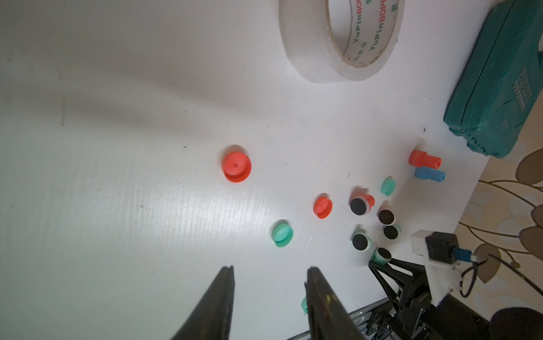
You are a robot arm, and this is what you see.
In the camera view, does sliding the tape roll @ <349, 23> toward the small red plastic cap @ <236, 162> mean moving it right or left?

left

If the tape roll @ <349, 23> and the small red plastic cap @ <236, 162> were packed into a tray keeping their left-to-right order from the photo, which end would the small red plastic cap @ <236, 162> go in, right or left?

left

Turn the image upside down: which of the small red plastic cap @ <236, 162> or the tape roll @ <349, 23> would now appear higher?

the small red plastic cap

If you crop this photo from the top edge downward, is the tape roll @ <349, 23> the last of the two to be cut away, compared with the small red plastic cap @ <236, 162>?

no

